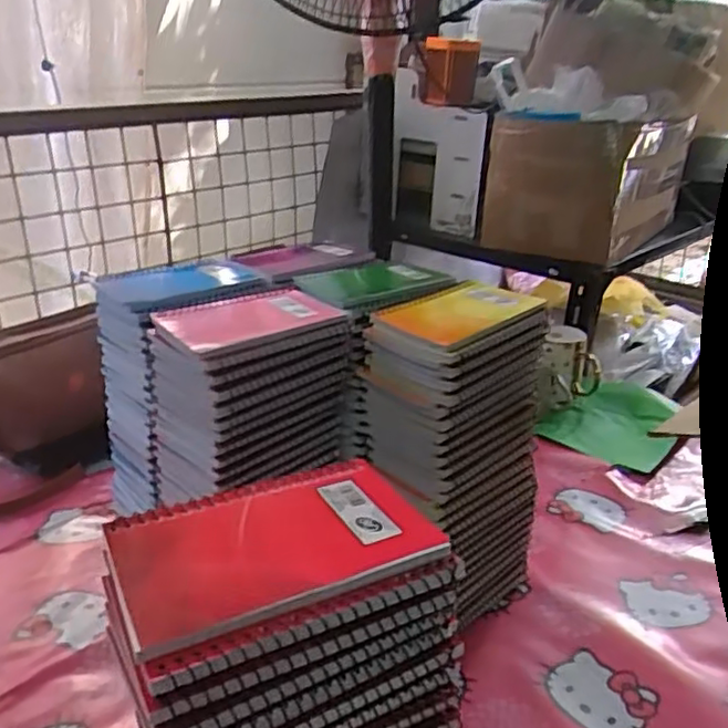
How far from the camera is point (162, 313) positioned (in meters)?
0.556

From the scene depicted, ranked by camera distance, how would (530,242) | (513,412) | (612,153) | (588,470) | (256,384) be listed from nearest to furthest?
(256,384)
(513,412)
(588,470)
(612,153)
(530,242)

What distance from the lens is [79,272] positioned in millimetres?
1048

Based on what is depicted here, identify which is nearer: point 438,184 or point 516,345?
point 516,345

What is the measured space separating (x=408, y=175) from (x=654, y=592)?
2.794 feet

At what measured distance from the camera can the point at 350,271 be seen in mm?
677

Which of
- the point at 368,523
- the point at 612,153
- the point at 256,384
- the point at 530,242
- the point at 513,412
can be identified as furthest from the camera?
the point at 530,242

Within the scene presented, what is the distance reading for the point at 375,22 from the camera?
863 millimetres

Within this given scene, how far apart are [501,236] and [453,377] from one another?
75.2 cm

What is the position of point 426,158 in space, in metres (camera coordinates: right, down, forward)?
(0.112, -0.369, 1.279)

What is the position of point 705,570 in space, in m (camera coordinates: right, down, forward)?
(0.341, 0.206, 0.711)

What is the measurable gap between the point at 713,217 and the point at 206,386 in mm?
1214

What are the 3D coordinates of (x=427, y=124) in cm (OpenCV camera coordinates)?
(11.2, -42.0, 124.7)

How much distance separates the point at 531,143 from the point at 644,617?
28.25 inches

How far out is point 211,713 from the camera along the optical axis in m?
0.258

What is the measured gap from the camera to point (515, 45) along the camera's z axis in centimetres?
137.5

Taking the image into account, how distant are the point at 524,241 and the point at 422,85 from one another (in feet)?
1.088

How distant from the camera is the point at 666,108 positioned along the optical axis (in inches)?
41.33

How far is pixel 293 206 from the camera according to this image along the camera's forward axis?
1.286 metres

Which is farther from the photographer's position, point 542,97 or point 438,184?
point 438,184

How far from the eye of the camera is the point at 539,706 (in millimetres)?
565

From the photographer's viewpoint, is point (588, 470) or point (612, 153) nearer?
point (588, 470)

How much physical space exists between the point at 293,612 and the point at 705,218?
53.06 inches
